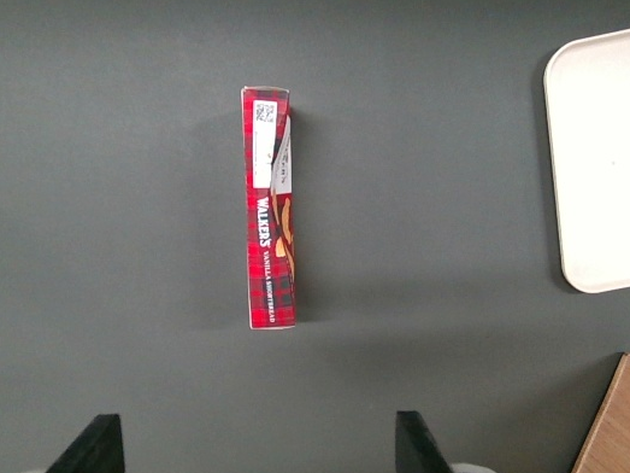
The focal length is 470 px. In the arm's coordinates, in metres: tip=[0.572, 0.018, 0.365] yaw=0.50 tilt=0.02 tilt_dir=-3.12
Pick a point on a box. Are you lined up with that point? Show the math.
Box: pixel (266, 123)
Where the gripper would land: (280, 275)
Error right in the picture: about -0.009 m
Error up in the picture: about 0.134 m
Picture right, in the arm's axes = (cos(yaw), sin(yaw)) = (cos(0.50), sin(0.50)) = (0.878, 0.479)
Picture up, in the arm's axes = (-sin(yaw), cos(yaw)) = (-0.479, 0.878)
Move = error right * picture right + error up * picture up = -0.009 * (0.878, 0.479) + 0.134 * (-0.479, 0.878) = (-0.072, 0.113) m
New position = tip + move = (0.572, 0.018) + (-0.072, 0.113) = (0.500, 0.131) m
Distance to move = sqrt((-0.072)^2 + 0.113^2) = 0.134 m
Lined up (within 0.02 m)? 0.134 >= 0.02, so no
